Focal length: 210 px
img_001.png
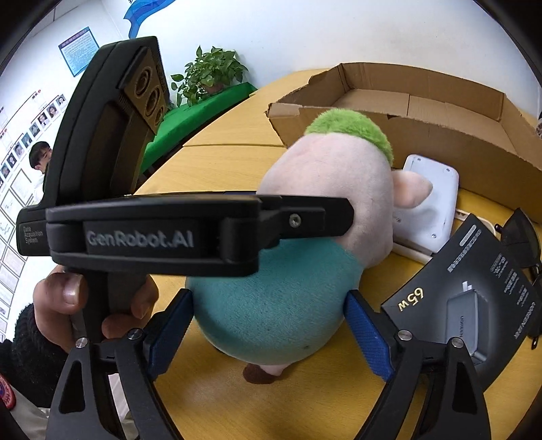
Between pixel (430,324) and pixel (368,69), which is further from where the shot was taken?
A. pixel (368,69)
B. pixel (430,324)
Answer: A
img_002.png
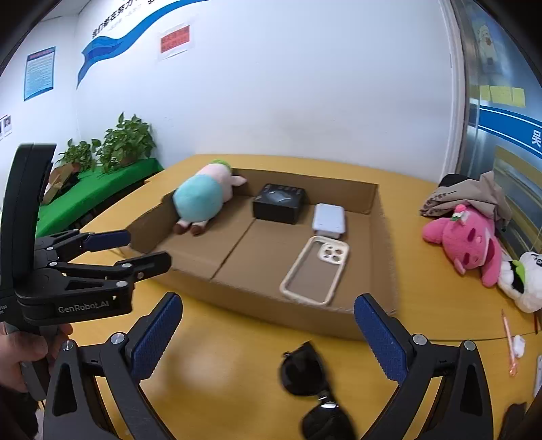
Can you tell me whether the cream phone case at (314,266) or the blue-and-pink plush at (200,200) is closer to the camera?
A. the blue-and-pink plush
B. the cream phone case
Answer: B
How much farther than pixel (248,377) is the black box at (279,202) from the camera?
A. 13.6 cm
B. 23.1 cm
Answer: B
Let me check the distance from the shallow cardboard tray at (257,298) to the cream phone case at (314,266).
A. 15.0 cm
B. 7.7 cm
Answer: A
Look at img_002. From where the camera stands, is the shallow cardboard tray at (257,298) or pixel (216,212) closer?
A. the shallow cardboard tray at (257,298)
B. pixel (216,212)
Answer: A
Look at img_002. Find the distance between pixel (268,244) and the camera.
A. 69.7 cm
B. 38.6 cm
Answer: B
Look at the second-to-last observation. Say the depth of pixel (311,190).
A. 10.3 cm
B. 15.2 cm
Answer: A
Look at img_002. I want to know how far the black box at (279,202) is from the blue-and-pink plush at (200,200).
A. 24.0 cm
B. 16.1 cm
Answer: B
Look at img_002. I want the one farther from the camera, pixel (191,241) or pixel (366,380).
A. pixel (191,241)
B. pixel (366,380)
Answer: A
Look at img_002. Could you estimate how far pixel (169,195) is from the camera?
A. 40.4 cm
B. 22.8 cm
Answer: A
